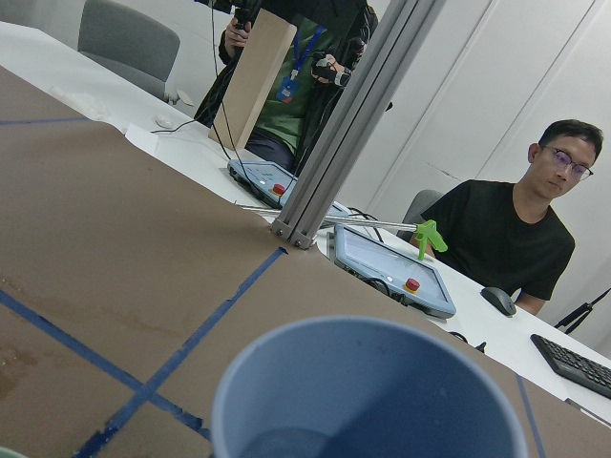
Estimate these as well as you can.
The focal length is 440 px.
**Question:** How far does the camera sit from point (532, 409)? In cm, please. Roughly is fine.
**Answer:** Close to 60cm.

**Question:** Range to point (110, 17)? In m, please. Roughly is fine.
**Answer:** 2.02m or so.

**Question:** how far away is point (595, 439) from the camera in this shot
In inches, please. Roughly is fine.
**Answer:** Around 24in.

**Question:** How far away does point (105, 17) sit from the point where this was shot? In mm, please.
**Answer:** Looks like 2013mm.

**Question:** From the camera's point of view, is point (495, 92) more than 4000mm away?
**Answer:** nope

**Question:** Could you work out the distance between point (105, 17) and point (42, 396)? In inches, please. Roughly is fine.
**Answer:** Best guess: 85in.

